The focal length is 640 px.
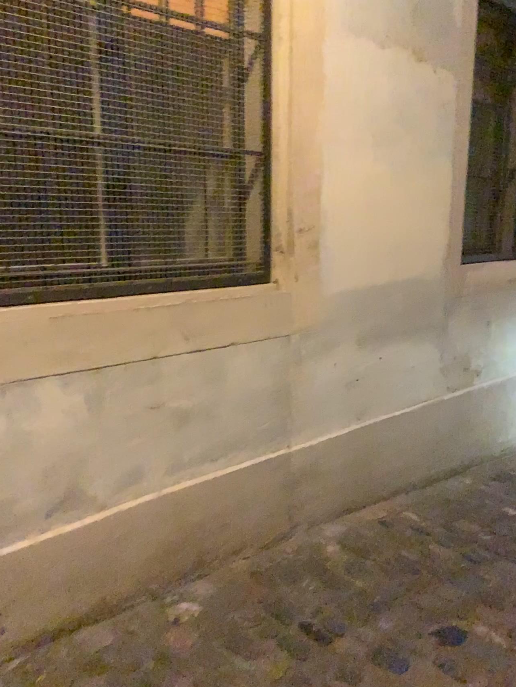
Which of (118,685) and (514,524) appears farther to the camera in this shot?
(514,524)

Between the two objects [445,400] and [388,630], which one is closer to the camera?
[388,630]

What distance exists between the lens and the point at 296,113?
2.21 meters

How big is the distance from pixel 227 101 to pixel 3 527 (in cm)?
146

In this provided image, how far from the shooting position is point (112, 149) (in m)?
1.88

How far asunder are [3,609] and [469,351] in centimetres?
249

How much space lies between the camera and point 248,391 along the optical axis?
223cm

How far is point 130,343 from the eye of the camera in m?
1.86

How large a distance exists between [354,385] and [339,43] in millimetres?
1298

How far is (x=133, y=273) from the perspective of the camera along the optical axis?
6.44 feet

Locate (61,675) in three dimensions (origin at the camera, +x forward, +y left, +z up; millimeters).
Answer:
(1656, 509, -860)

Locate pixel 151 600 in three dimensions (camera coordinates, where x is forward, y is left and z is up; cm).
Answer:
(199, 33, -80)

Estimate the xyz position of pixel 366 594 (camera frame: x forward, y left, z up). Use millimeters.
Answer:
(2095, -357, -823)

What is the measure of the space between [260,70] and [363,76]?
45 cm

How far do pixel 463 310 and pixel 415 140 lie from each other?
3.07ft

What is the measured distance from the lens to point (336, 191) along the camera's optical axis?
2397 mm

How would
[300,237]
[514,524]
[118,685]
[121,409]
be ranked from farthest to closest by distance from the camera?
[514,524]
[300,237]
[121,409]
[118,685]

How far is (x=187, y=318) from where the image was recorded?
1.99m

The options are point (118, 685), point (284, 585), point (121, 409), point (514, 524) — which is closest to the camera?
point (118, 685)

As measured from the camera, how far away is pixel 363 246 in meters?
2.56

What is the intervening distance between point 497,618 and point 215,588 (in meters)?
0.89

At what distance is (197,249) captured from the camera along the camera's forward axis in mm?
2116

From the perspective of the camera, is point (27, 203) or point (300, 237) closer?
point (27, 203)
